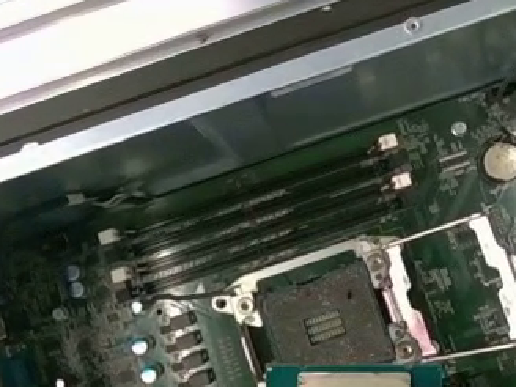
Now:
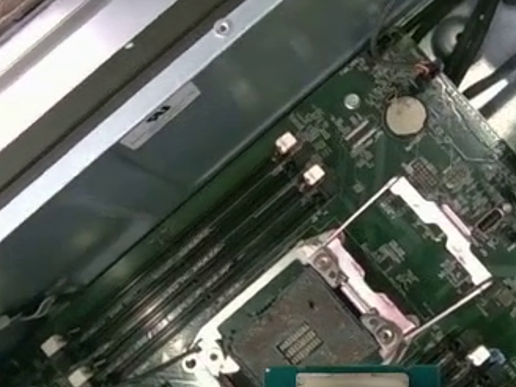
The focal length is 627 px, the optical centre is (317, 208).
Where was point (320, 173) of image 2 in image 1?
[407, 182]
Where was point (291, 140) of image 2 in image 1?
[393, 142]
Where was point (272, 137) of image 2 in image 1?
[377, 132]
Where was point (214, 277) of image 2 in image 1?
[273, 235]
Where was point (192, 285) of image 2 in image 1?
[250, 234]
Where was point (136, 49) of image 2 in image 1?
[330, 14]
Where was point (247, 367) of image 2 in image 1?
[270, 327]
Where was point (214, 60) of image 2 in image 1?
[391, 51]
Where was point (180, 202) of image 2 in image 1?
[269, 156]
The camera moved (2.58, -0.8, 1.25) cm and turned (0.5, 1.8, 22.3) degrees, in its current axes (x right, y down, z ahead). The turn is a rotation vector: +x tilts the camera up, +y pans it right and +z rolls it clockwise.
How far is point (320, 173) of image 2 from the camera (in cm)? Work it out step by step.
Same point in image 1: (407, 182)
Lens distortion: small
Without the rotation = (407, 182) rotated by (-0.5, -1.8, -22.3) degrees = (372, 159)
Disparity in x = 372 - 320 = 52 px
Pixels from centre = 372 - 317 = 55 px
Depth = (focal length * move right - pixels from centre * move ahead) / disparity = (627 * 2.58 - 55 * 1.25) / 52 = (1617.66 - 68.75) / 52 = 1548.91 / 52 = 29.8 cm
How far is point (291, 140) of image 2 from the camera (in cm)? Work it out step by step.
Same point in image 1: (393, 142)
Lens distortion: small
Without the rotation = (393, 142) rotated by (-0.5, -1.8, -22.3) degrees = (344, 128)
Disparity in x = 344 - 291 = 53 px
Pixels from centre = 344 - 317 = 27 px
Depth = (focal length * move right - pixels from centre * move ahead) / disparity = (627 * 2.58 - 27 * 1.25) / 53 = (1617.66 - 33.75) / 53 = 1583.91 / 53 = 29.9 cm
